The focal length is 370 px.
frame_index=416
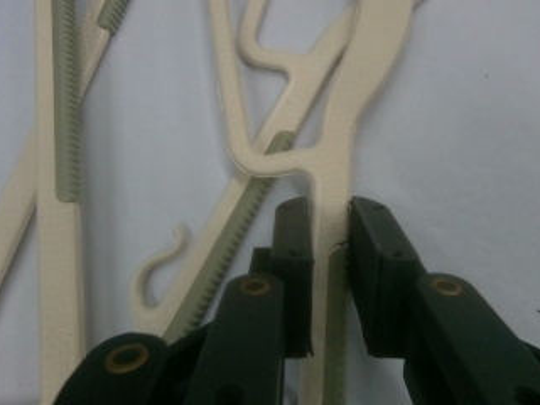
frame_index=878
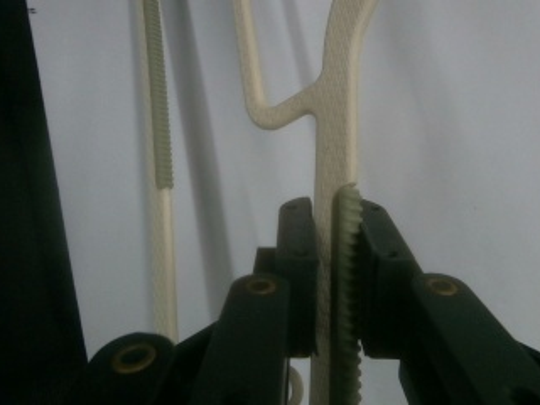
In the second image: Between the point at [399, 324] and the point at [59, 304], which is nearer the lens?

the point at [399, 324]

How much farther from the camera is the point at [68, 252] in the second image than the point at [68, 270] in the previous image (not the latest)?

0.072 m

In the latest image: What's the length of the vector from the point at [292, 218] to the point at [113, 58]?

0.136 m

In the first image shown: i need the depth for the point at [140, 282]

0.113 m

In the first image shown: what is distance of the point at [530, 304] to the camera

0.102 m

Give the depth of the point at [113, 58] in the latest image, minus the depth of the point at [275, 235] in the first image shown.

0.100 m

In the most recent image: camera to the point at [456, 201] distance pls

0.184 m

